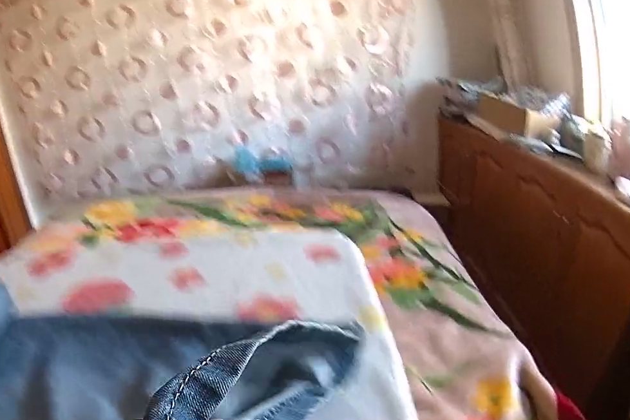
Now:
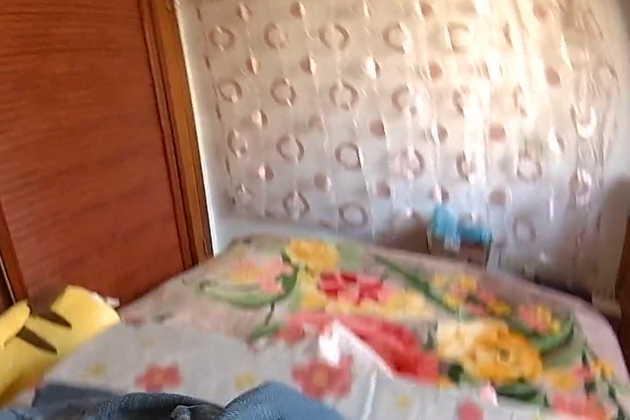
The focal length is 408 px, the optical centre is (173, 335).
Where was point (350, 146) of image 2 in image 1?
[144, 114]
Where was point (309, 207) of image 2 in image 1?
[116, 178]
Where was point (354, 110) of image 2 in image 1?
[144, 80]
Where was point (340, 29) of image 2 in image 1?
[125, 9]
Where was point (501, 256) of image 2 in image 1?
[311, 179]
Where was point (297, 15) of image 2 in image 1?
[86, 5]
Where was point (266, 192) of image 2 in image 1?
[75, 174]
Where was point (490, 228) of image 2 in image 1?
[293, 155]
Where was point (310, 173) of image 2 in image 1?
[112, 147]
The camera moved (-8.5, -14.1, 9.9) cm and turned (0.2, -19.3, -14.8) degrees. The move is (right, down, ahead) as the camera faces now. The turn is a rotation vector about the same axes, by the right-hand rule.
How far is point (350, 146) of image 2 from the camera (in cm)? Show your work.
In image 1: (144, 114)
Lens distortion: too large to triangulate
Depth ≈ 168.1 cm
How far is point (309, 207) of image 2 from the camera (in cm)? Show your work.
In image 1: (116, 178)
Lens distortion: too large to triangulate
Depth ≈ 198.1 cm
